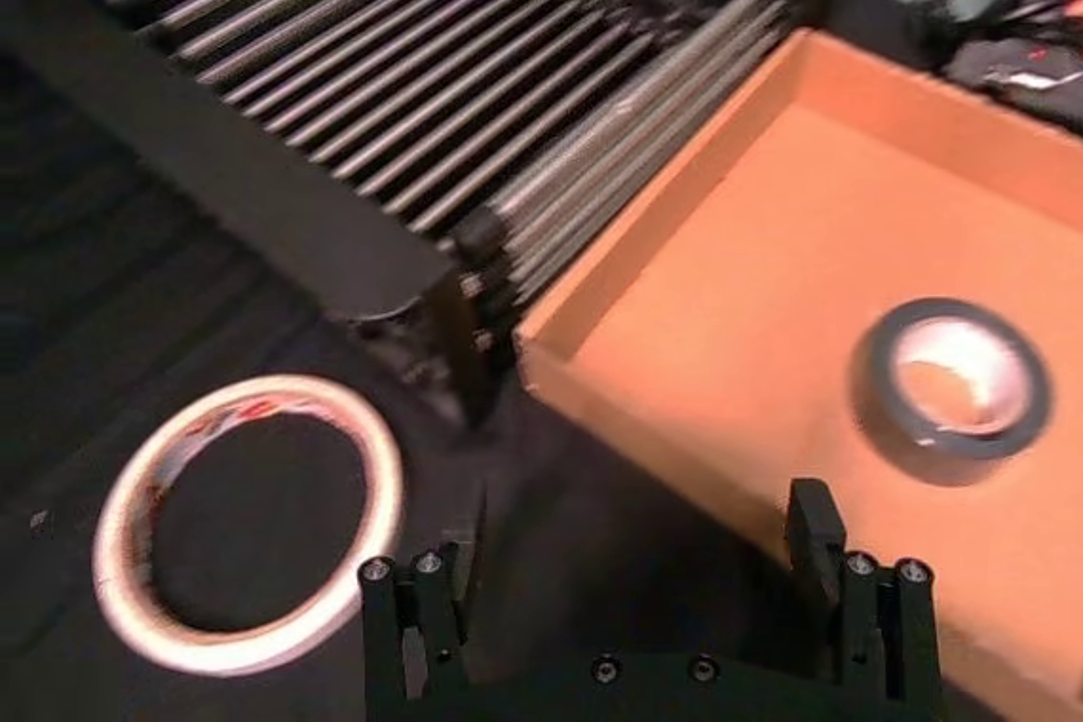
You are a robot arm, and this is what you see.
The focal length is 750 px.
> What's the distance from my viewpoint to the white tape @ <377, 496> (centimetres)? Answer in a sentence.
The range from the camera to the white tape @ <377, 496> is 23.8 cm.
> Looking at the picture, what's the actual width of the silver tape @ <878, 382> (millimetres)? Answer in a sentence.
Width-wise, the silver tape @ <878, 382> comes in at 61 mm.
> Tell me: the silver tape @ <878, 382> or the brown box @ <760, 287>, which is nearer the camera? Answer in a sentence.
Out of the silver tape @ <878, 382> and the brown box @ <760, 287>, closest to the camera is the silver tape.
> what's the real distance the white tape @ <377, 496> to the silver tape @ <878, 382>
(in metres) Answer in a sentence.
A straight line from the white tape @ <377, 496> to the silver tape @ <878, 382> would be 0.166 m long.
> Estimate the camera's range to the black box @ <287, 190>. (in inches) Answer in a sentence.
From the lens, the black box @ <287, 190> is about 8.4 in away.
